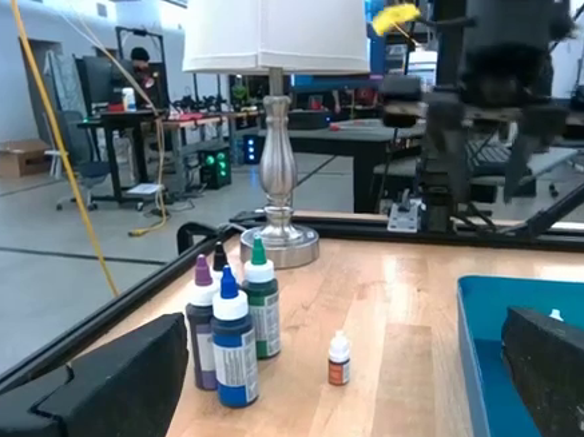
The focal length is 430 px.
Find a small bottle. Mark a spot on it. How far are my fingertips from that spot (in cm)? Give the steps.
Where the fingertips would meet: pixel (341, 320), depth ≈ 11.0 cm
Small bottle: pixel (341, 346), depth ≈ 38.5 cm
Ahead = object depth - fingertip depth = 38.5 - 11.0 = 27.5 cm
Right of the fingertips ≈ 2.5 cm
Down from the fingertips ≈ 7.1 cm
Total distance = sqrt(ahead^2 + right^2 + down^2) = sqrt(27.5^2 + 2.5^2 + 7.1^2) = 28.5 cm
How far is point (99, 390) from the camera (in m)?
0.068
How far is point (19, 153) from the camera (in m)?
5.008
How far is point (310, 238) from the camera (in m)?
0.666
